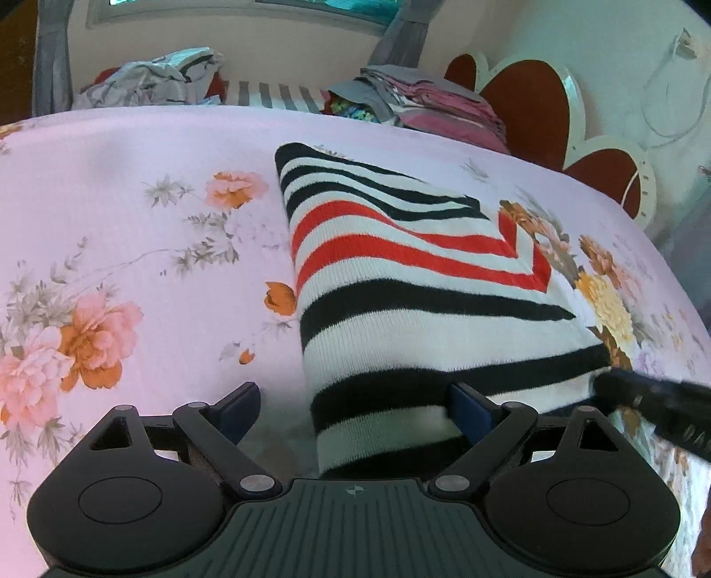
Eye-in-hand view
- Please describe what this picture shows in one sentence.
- A black gripper is positioned before a striped knit item lying on a floral-patterned bed, with piles of fabric and a window in the background.
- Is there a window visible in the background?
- Yes, at the top.
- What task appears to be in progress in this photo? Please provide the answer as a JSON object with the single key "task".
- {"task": "handling or folding a striped cloth item on a bed"}
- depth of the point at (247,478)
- 62 millimeters
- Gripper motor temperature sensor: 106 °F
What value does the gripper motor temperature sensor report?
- 106 °F
